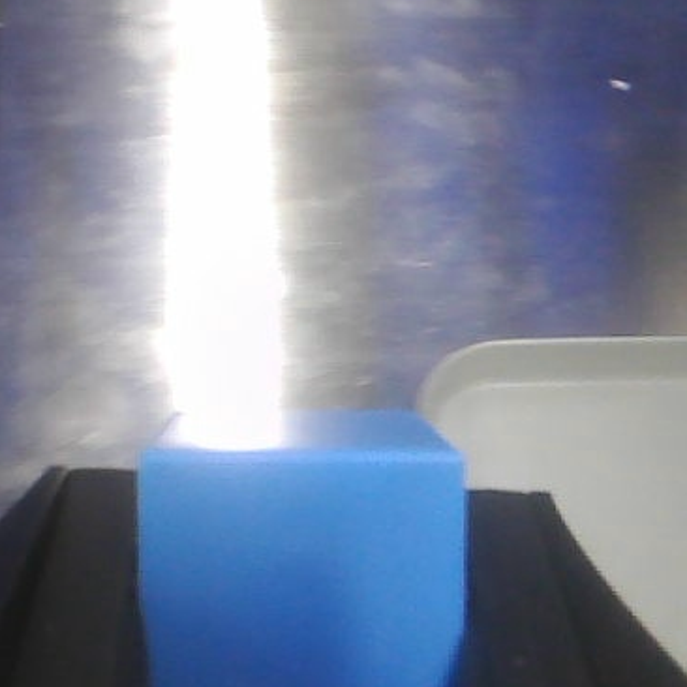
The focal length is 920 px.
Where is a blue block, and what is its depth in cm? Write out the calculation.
Pixel: (303, 560)
Edges: (144, 594), (463, 592)
Span in pixels = √((463 − 144)² + (594 − 592)²) = 319 px
Physical span ≈ 3.2 cm
Depth = focal length × physical span / span in pixels = 920 × 3.2 / 319 = 9.2 cm
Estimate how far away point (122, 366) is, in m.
0.32
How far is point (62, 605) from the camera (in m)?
0.09
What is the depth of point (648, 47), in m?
0.41
